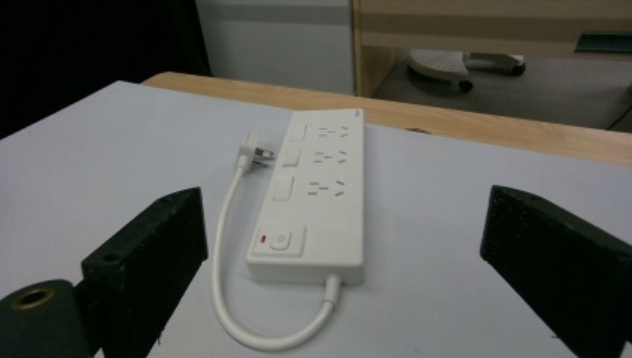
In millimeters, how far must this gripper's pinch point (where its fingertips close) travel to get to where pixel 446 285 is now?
159

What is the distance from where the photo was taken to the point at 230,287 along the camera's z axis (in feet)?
0.81

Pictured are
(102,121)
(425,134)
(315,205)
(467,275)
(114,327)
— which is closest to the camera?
(114,327)

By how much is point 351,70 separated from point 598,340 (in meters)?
1.61

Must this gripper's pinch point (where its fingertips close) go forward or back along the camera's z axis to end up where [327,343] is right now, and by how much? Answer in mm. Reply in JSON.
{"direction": "forward", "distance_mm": 95}

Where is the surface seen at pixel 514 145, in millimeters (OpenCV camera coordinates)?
(229, -38, 370)

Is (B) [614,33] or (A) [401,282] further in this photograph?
(B) [614,33]

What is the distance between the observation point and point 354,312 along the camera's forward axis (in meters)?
0.22

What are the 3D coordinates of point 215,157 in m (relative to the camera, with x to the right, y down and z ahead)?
(-0.118, -0.025, 0.381)

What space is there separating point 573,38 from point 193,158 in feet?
4.43

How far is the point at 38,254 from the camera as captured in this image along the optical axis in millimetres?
295

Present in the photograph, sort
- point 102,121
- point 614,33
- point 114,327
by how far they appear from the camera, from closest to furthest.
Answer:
1. point 114,327
2. point 102,121
3. point 614,33

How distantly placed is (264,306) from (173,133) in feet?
0.97

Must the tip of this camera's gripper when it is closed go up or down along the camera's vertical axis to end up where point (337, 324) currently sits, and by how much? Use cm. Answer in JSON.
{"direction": "down", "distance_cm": 9.1}

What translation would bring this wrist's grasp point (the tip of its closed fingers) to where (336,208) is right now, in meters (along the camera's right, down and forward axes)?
(0.008, 0.017, 0.152)

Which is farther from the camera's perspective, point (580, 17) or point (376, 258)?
point (580, 17)

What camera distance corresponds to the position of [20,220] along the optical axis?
0.34m

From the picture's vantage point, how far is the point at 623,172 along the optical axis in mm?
291

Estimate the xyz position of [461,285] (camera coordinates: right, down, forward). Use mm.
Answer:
(103, 75, 227)

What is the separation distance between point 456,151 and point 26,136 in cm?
59.8

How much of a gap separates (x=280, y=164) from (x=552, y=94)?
1.80 metres

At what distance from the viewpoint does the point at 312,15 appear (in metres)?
1.47

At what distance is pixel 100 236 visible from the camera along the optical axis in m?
0.30

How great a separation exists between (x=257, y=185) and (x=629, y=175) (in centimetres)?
34.5

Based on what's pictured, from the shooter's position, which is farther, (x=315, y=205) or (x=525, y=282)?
(x=315, y=205)

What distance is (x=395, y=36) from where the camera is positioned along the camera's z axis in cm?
138.7

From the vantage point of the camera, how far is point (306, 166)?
1.012 feet
